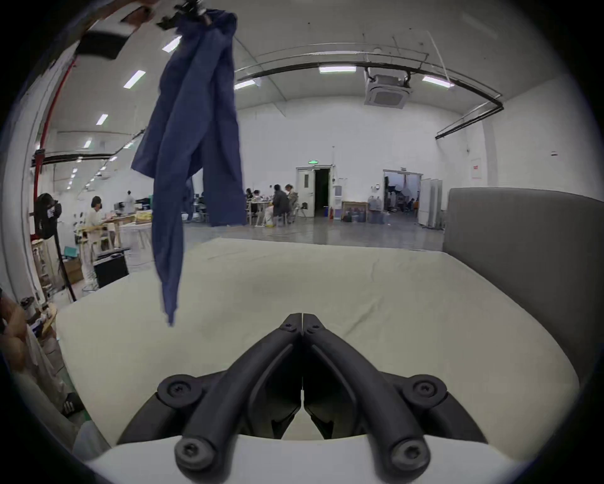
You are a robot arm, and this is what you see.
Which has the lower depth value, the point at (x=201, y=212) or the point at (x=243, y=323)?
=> point at (x=243, y=323)
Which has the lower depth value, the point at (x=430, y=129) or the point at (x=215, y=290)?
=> point at (x=215, y=290)
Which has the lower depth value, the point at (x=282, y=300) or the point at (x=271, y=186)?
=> point at (x=282, y=300)
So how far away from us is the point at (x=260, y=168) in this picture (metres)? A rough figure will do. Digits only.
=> 7.3
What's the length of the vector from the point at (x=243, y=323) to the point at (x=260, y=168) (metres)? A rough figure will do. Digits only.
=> 7.8
